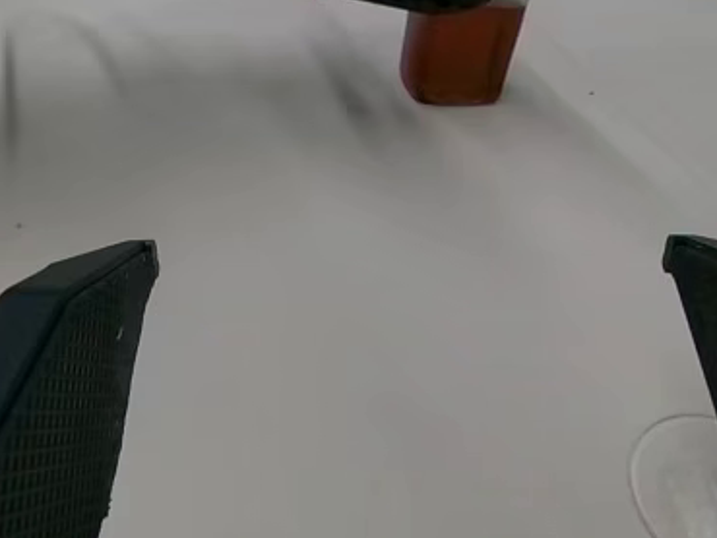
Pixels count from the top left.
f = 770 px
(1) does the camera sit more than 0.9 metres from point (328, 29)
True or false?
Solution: False.
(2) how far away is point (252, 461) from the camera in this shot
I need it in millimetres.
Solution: About 252 millimetres.
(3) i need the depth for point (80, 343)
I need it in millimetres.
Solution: About 77 millimetres.
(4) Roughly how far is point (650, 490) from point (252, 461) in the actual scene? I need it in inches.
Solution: About 5.2 inches.
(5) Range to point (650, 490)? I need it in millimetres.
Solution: About 261 millimetres.
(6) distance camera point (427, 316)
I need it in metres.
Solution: About 0.309 metres.
